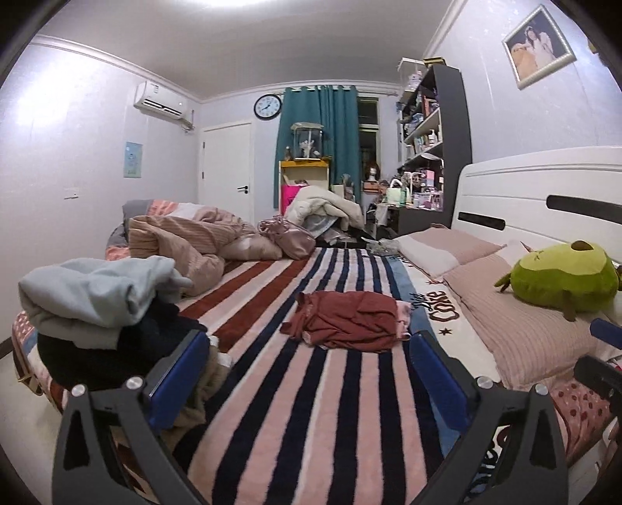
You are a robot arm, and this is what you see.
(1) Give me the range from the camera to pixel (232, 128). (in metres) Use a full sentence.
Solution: In camera coordinates, pixel (232, 128) has a depth of 3.042 m.
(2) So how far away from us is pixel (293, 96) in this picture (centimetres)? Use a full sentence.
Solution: The depth of pixel (293, 96) is 273.5 cm.
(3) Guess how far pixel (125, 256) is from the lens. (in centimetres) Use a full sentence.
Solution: The camera sees pixel (125, 256) at a depth of 78.8 cm.
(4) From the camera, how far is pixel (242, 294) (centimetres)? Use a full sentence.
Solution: From the viewpoint of this photo, pixel (242, 294) is 77.6 cm away.
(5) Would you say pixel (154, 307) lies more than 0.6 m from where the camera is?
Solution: No.
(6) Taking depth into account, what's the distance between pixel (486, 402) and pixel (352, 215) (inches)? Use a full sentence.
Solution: A straight line from pixel (486, 402) to pixel (352, 215) would be 81.7 in long.
